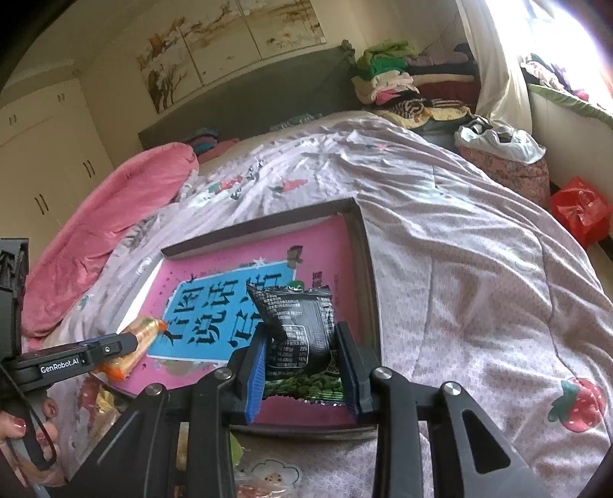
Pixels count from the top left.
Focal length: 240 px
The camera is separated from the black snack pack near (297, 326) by 4.1 inches.
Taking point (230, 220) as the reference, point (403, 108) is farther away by 26.4 inches.
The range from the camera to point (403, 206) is 10.0 inches.
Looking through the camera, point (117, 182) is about 26.4 inches away.
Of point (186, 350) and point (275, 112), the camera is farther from point (275, 112).
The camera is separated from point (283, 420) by 4.9 inches.
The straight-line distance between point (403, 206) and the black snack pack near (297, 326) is 8.5 inches.
